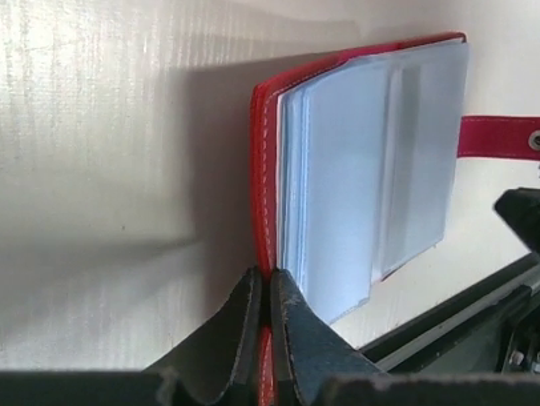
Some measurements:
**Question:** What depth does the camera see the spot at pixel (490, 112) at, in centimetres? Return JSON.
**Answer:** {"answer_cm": 28.2}

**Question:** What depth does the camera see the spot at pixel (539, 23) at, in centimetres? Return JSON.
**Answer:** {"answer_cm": 30.2}

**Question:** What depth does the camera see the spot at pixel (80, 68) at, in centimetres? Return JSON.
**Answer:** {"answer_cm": 11.2}

